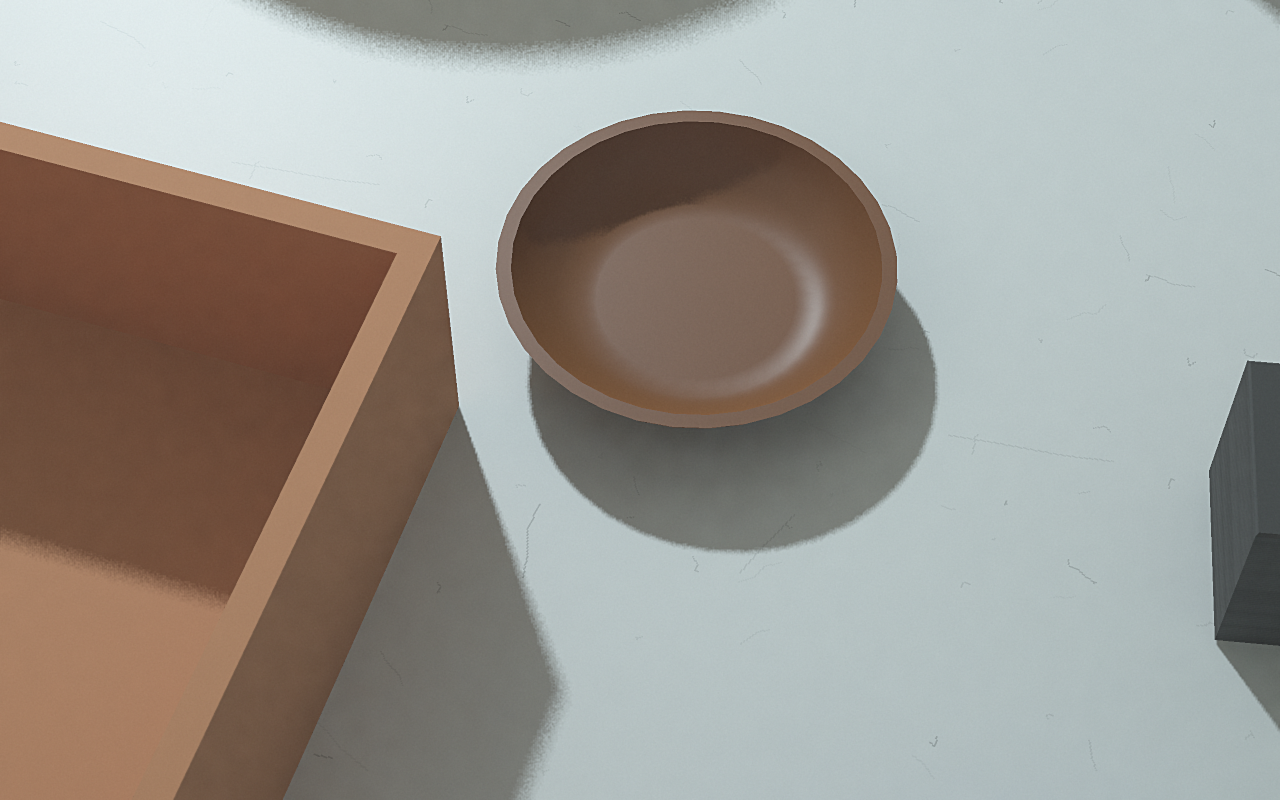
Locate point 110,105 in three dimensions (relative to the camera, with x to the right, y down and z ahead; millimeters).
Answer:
(-114, -64, 530)

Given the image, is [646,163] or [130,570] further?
[646,163]

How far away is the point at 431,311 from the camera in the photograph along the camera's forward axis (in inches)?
17.65

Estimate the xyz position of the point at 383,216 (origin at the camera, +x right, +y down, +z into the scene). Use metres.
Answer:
(-0.054, -0.038, 0.513)

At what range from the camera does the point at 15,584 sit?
18.06 inches

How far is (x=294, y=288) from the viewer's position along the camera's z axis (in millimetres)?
459

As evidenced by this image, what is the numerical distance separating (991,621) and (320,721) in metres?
0.12

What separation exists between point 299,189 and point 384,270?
7.9cm

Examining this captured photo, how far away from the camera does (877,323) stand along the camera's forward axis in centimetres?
47.7

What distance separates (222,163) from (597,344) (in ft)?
0.31

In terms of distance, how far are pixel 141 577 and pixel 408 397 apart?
62mm

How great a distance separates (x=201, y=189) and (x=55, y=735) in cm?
10.2

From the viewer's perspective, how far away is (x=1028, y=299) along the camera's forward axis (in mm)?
500

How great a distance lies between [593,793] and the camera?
17.23 inches

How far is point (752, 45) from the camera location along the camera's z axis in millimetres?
540

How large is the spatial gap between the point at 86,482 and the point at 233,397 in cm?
3.3

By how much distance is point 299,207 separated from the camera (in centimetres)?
44.5

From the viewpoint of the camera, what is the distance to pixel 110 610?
456mm

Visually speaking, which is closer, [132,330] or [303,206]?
[303,206]

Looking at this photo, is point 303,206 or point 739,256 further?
point 739,256

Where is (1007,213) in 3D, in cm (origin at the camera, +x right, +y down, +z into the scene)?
(7.7, -3.9, 51.3)
